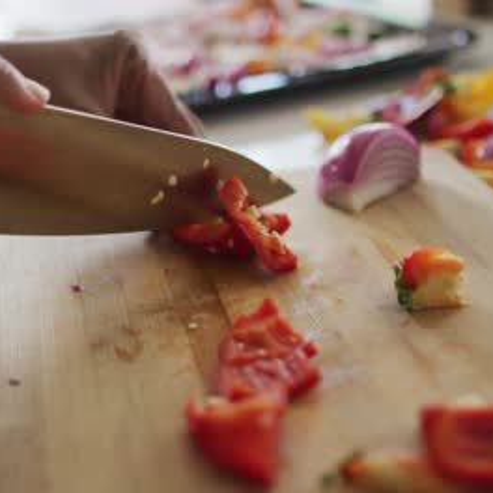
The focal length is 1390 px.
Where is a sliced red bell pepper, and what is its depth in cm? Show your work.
Pixel: (226, 236)
Endpoints: (176, 239), (288, 228)
Size in pixels = √((288 - 176)² + (239 - 228)²) = 113 px
Physical size ≈ 5.7 cm
Distance = focal length × physical size / size in pixels = 1390 × 5.7 / 113 = 70.1 cm
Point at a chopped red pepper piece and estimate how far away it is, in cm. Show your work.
Pixel: (241, 232)
Endpoints: (178, 226), (295, 256)
Size in pixels = √((295 - 178)² + (256 - 226)²) = 121 px
Physical size ≈ 6.1 cm
Distance = focal length × physical size / size in pixels = 1390 × 6.1 / 121 = 70.1 cm
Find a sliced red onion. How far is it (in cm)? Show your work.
Pixel: (368, 167)
Endpoints: (318, 193), (415, 140)
Size in pixels = √((415 - 318)² + (193 - 140)²) = 111 px
Physical size ≈ 5.9 cm
Distance = focal length × physical size / size in pixels = 1390 × 5.9 / 111 = 73.9 cm
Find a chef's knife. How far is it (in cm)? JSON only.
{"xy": [58, 172], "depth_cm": 66.9}
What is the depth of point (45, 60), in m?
0.741
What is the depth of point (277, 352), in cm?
61.5
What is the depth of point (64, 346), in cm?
64.6
